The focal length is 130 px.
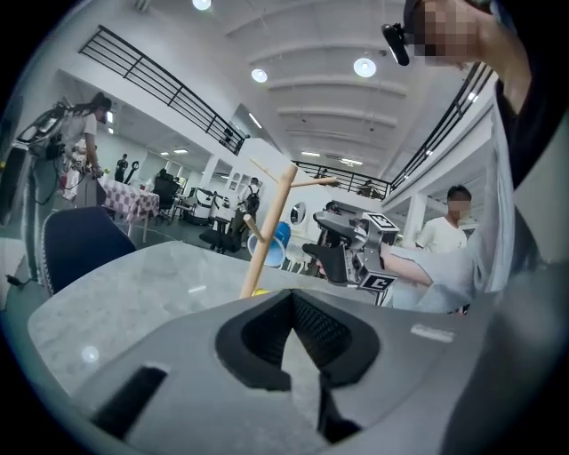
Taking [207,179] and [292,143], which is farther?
[292,143]

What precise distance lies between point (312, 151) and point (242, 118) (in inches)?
189.40

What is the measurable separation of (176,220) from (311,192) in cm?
398.4

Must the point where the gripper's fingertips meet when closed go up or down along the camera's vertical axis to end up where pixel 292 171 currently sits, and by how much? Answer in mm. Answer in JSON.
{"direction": "up", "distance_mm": 134}

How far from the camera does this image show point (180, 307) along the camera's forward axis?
0.22m

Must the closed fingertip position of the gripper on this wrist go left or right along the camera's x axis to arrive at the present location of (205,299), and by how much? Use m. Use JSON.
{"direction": "left", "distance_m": 0.223}

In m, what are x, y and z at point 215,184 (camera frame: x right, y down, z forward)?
(-4.176, -2.196, 6.888)

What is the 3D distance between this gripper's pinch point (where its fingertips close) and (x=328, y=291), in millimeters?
604

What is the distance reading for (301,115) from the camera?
5650 millimetres

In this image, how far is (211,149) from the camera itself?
153.30 inches

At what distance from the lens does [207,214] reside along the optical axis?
3757 mm

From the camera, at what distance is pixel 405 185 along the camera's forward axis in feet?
8.22

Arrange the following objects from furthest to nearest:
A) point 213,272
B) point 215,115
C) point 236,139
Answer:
1. point 236,139
2. point 215,115
3. point 213,272

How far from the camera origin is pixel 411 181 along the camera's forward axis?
227.4cm

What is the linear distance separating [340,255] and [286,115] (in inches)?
319.27

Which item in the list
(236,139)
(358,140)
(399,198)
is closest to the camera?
(399,198)

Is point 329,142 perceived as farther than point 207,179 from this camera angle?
Yes

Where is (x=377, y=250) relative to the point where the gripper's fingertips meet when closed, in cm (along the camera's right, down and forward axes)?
(14.6, -0.6, 9.8)

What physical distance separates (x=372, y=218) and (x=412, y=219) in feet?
9.27

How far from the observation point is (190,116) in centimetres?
290.7

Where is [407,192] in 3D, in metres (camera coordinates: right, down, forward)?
(2.779, -0.723, 2.512)

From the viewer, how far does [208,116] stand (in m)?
3.41

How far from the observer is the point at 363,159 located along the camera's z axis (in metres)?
7.22

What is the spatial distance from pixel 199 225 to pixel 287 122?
6.85 m

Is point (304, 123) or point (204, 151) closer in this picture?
point (204, 151)

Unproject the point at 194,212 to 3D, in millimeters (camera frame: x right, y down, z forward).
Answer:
(-2650, -286, 3279)

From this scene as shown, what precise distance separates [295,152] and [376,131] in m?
5.51
